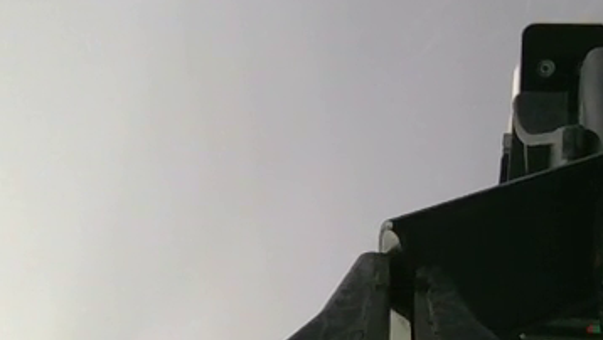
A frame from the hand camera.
Query: Tell me whether the spot at (255, 172) is closer to the camera than the spot at (526, 170). (Y/N)
Result: N
Query: Tell me whether the spot at (349, 34) is closer to the camera than the spot at (528, 244). (Y/N)
Result: N
Query: Tell me whether the spot at (53, 305) is closer to the camera than the spot at (408, 312). (Y/N)
Result: N
Query: Report the depth value at the spot at (408, 310). Give it in millimetres. Answer in a sentence.
Result: The spot at (408, 310) sits 137 mm from the camera.
Query: Between the spot at (408, 312) and the spot at (349, 34), what's the distance (millimetres)? Answer in a sentence.
Result: The distance of the spot at (408, 312) from the spot at (349, 34) is about 571 mm.
Query: Any idea how far the spot at (526, 170) is from the spot at (53, 305) (millimetres)? Answer in a sentence.
Result: The distance of the spot at (526, 170) from the spot at (53, 305) is about 696 mm.
